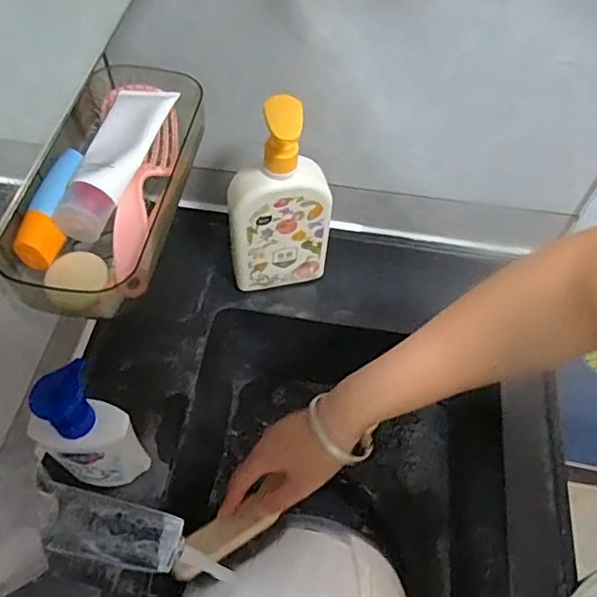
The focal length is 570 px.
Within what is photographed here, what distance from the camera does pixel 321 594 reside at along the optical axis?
490mm

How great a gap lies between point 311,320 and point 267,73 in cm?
26.0

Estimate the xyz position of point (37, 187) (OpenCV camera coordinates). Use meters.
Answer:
(-0.215, -0.091, 0.469)

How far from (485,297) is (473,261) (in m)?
0.32

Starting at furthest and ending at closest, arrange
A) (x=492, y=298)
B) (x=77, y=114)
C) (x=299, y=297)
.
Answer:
(x=299, y=297) > (x=77, y=114) > (x=492, y=298)

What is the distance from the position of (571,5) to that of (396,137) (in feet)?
0.60

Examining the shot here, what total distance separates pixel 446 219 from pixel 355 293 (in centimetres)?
14.0

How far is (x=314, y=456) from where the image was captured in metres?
0.45

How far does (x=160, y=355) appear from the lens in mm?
601

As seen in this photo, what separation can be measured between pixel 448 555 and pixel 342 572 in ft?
0.54

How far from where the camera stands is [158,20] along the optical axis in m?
0.51

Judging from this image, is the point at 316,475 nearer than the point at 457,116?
Yes

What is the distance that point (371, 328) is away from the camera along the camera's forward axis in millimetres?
636

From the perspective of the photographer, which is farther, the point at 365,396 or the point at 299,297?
the point at 299,297

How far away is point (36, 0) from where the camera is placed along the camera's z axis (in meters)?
0.51

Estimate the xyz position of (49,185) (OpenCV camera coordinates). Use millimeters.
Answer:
(-204, -92, 465)

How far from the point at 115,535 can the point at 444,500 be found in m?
0.41

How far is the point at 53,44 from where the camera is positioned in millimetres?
552

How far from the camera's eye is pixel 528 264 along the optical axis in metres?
0.38

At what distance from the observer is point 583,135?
0.56 meters

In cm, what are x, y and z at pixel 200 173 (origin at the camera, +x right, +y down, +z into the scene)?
(-11.5, -14.6, 66.3)

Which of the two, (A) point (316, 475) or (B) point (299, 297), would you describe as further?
(B) point (299, 297)

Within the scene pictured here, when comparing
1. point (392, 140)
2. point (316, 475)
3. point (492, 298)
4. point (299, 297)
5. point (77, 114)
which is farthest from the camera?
point (299, 297)
